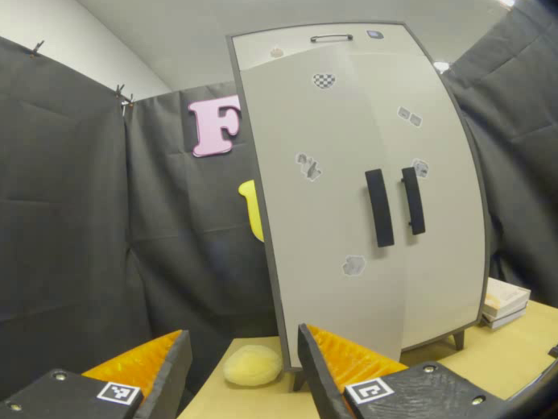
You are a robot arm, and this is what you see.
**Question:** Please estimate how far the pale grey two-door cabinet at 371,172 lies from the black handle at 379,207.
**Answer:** Roughly 72 mm

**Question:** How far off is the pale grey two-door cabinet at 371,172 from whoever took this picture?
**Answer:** Roughly 448 mm

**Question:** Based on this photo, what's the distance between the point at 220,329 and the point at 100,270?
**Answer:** Roughly 540 mm

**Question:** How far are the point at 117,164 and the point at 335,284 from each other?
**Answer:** Roughly 976 mm

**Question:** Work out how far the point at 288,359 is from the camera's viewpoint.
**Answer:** Roughly 483 mm

